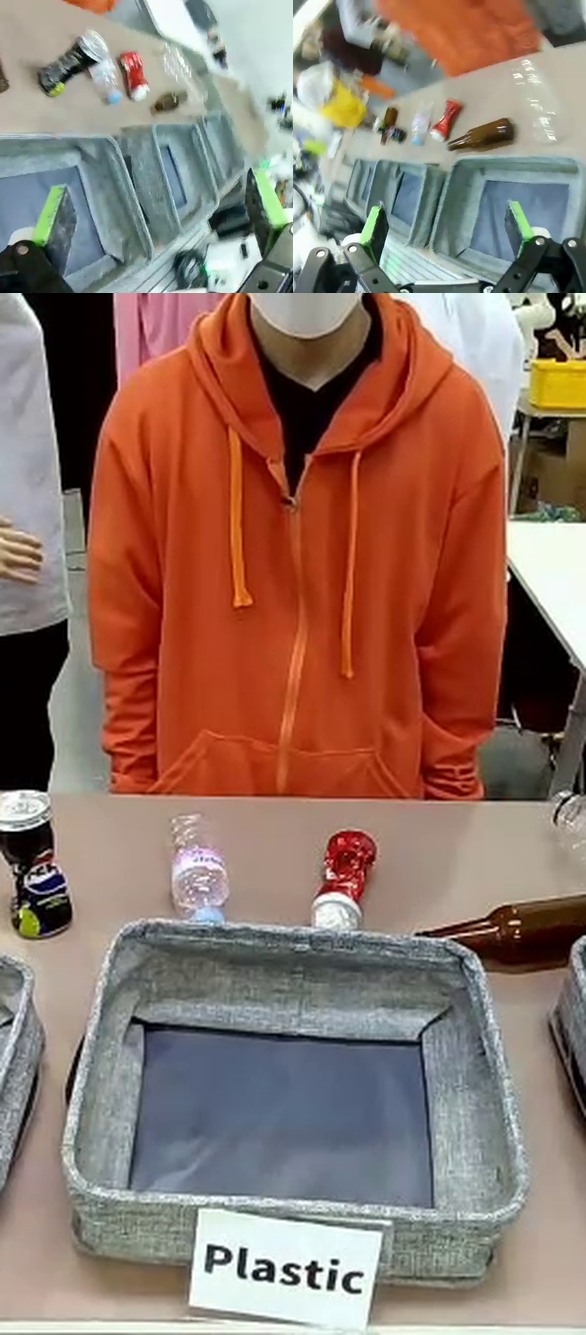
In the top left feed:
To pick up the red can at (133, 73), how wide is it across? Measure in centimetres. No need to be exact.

5 centimetres

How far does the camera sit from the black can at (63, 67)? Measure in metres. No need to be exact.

0.51 metres

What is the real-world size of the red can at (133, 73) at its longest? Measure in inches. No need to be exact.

5 inches

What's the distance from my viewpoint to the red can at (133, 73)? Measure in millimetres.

788 millimetres

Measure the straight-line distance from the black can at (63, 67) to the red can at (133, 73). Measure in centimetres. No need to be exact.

29 centimetres

